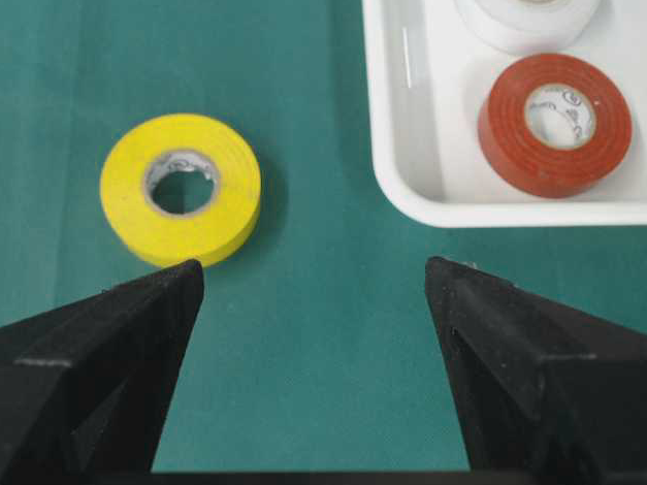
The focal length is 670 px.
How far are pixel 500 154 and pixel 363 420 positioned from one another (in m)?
0.142

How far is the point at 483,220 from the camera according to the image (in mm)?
289

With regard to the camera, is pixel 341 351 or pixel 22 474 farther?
pixel 341 351

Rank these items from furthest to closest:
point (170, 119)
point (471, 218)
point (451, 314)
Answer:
point (170, 119), point (471, 218), point (451, 314)

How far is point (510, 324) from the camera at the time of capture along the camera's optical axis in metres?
0.104

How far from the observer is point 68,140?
1.091 ft

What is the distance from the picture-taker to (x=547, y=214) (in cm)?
29.0

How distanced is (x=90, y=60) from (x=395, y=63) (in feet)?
0.519

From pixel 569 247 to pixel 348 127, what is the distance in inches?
4.95

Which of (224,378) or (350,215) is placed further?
(350,215)

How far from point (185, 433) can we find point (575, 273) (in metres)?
0.199

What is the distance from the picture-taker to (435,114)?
1.141 feet

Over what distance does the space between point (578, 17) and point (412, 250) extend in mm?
152

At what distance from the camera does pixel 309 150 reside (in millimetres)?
340

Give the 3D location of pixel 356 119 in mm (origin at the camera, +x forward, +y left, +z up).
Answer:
(347, -17, 64)

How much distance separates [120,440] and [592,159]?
0.274 meters

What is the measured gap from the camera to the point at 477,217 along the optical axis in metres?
0.289

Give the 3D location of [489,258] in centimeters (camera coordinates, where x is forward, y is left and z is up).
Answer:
(32.8, -8.1, -0.8)

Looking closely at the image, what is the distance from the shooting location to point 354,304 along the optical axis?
315 millimetres

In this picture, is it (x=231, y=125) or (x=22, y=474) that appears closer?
(x=22, y=474)

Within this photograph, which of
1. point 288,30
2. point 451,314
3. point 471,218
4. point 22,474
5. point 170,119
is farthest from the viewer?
point 288,30

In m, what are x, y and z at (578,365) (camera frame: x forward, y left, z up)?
(0.087, -0.033, -0.016)

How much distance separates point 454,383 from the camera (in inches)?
5.23
